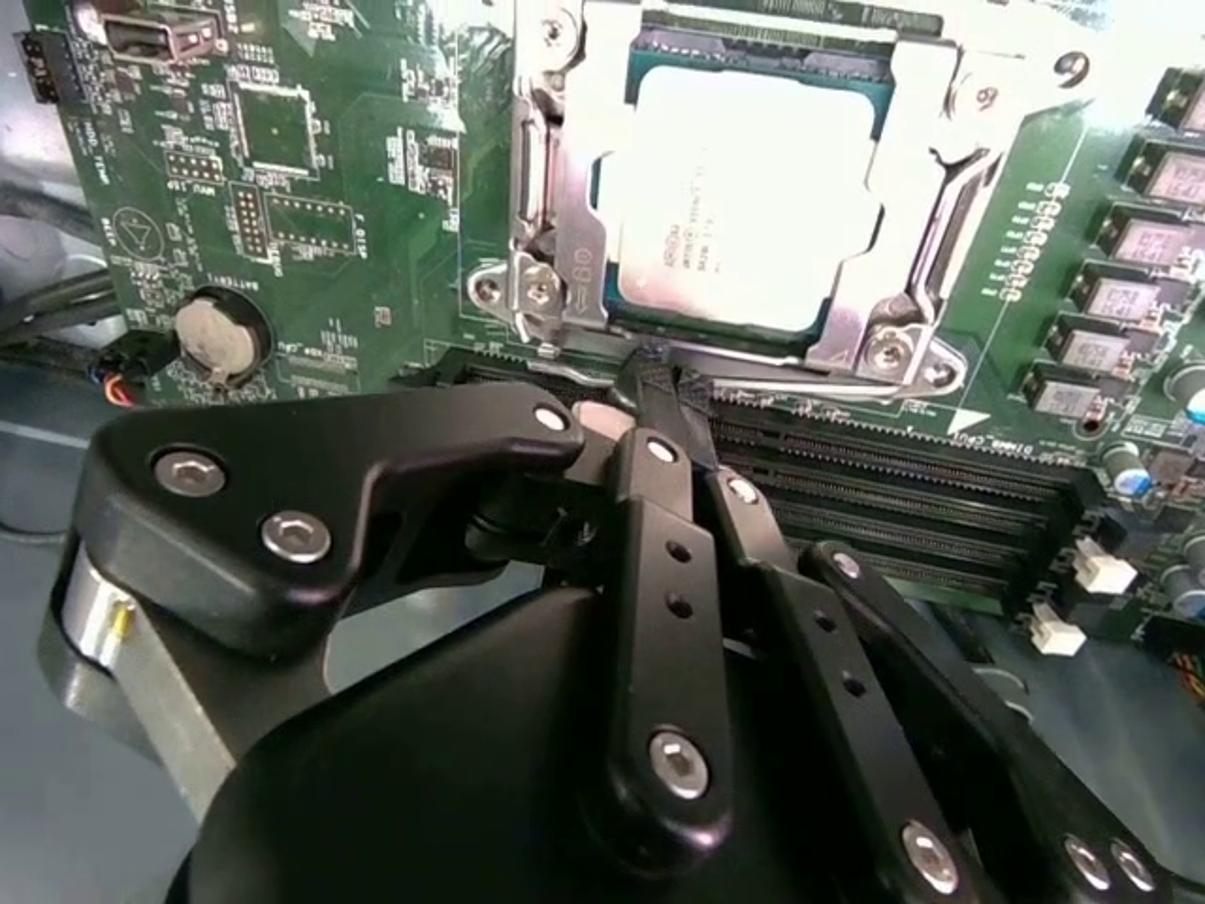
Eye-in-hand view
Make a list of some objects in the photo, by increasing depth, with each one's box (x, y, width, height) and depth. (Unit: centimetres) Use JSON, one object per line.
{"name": "silver CPU processor", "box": [467, 0, 629, 399], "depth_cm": 12.9}
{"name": "green motherboard", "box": [26, 0, 1179, 518], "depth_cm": 15.0}
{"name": "black cable", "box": [928, 605, 66, 60], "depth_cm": 17.9}
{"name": "black cable", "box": [0, 181, 104, 64], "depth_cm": 19.0}
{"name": "black cable", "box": [0, 269, 113, 64], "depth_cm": 19.5}
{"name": "black cable", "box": [0, 296, 120, 51], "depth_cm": 19.6}
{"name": "black cable", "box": [0, 339, 100, 43], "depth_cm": 22.0}

